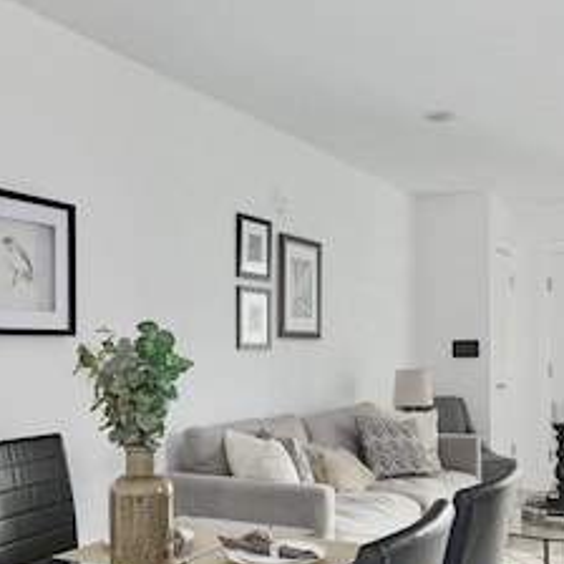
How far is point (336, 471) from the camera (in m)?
4.064
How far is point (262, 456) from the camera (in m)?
3.537
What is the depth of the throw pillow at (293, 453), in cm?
381.1
